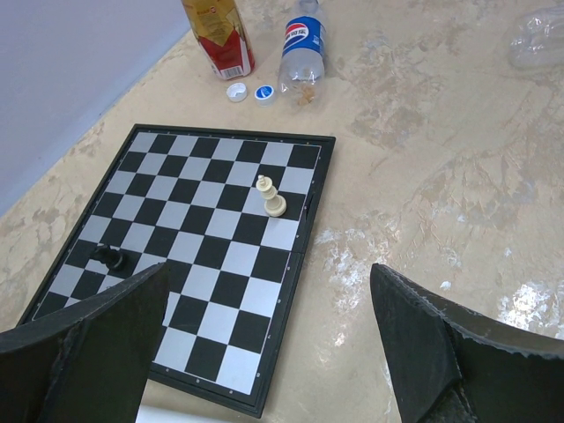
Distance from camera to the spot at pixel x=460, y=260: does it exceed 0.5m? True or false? false
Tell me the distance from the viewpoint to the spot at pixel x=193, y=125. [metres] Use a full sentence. Relative to the camera, the spot at pixel x=193, y=125 sits at a depth of 0.52m.
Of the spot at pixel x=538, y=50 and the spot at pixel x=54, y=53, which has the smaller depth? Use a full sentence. For the spot at pixel x=538, y=50 versus the spot at pixel x=54, y=53, closer to the camera is the spot at pixel x=538, y=50.
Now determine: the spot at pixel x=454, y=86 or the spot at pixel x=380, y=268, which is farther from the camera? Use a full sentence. Of the spot at pixel x=454, y=86 and the spot at pixel x=380, y=268, the camera is farther from the spot at pixel x=454, y=86.
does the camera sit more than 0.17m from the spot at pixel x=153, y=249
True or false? true
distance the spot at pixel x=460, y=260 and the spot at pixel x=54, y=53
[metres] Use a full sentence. distance from the spot at pixel x=460, y=260 to the spot at pixel x=54, y=53 is roughly 0.64m
